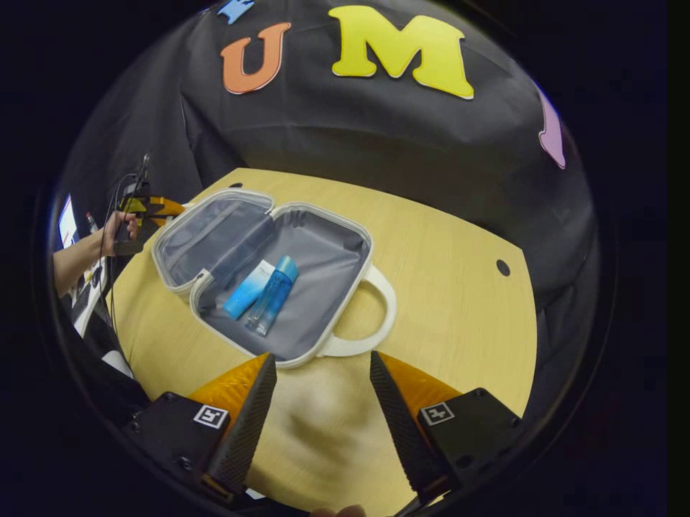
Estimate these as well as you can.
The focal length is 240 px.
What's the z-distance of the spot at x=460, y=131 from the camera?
~482 mm

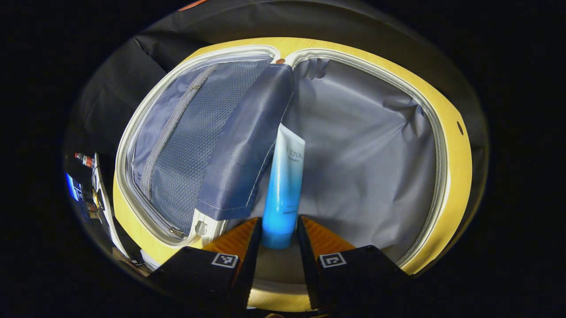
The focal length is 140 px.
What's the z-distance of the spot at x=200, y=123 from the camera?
~133 mm

